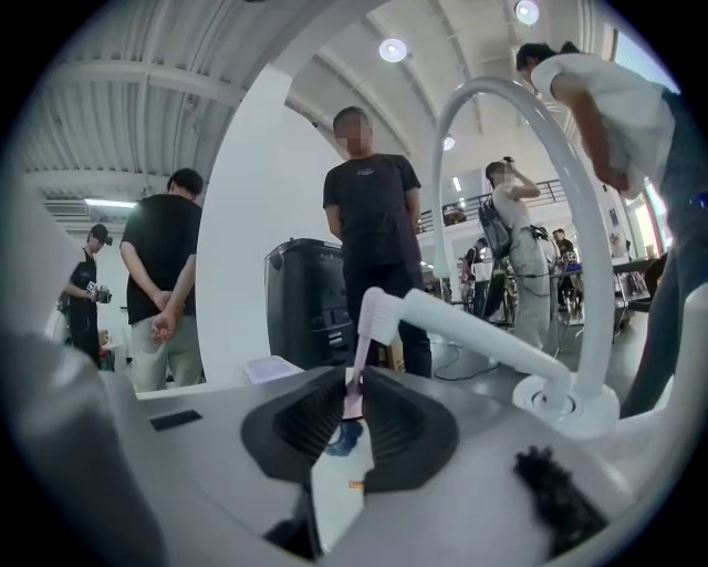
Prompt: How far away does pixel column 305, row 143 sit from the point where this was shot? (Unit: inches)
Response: Depth: 72.1 inches.

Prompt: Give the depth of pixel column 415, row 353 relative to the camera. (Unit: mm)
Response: Around 711 millimetres.

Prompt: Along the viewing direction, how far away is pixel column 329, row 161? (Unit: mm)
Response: The camera is 2191 millimetres from pixel column 329, row 161.

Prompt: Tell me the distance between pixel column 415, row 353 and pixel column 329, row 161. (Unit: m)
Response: The distance is about 2.737 metres.

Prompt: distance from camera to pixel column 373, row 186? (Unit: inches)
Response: It's about 27.6 inches away.

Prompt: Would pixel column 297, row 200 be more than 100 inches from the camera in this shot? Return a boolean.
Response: False

